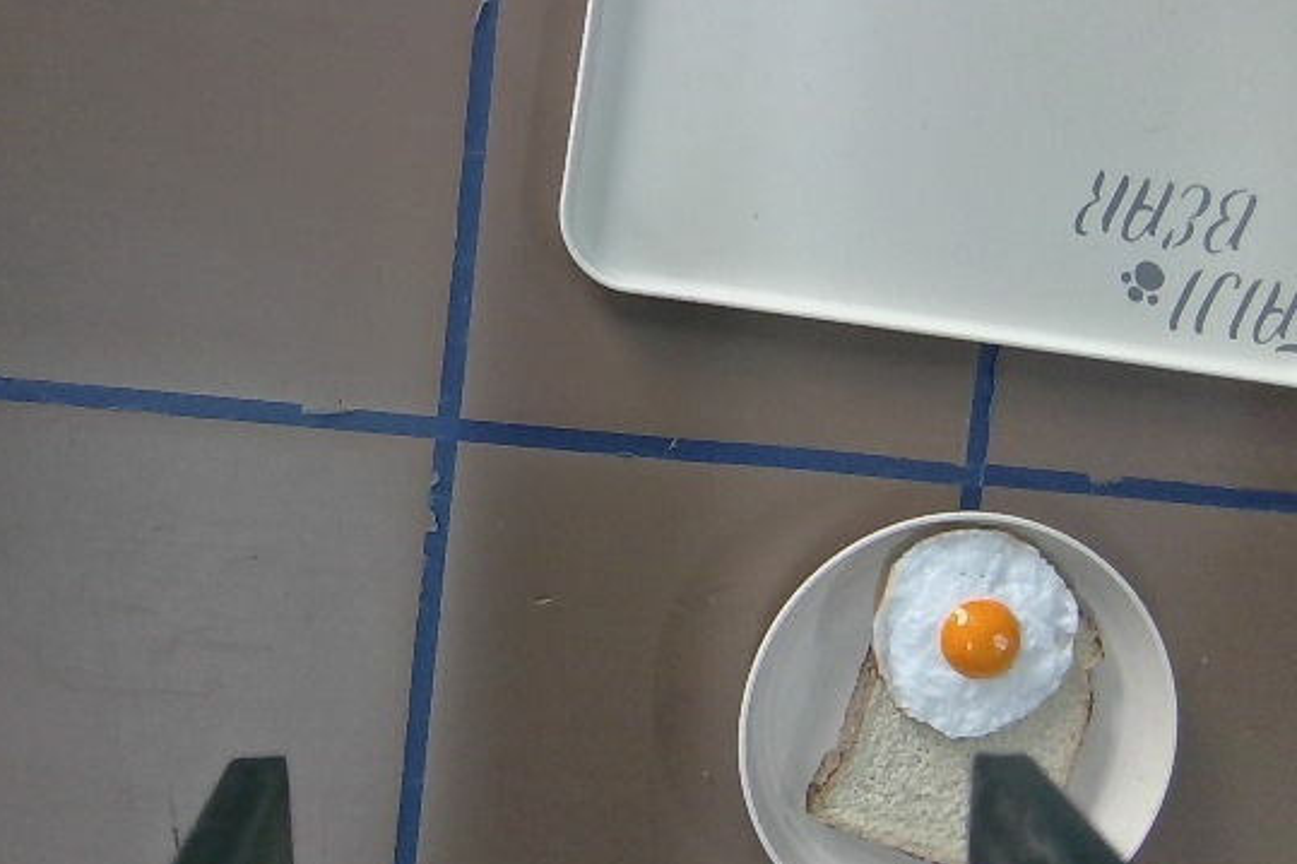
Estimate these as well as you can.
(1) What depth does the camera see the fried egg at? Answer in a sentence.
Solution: The fried egg is at a depth of 480 millimetres.
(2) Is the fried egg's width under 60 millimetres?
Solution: no
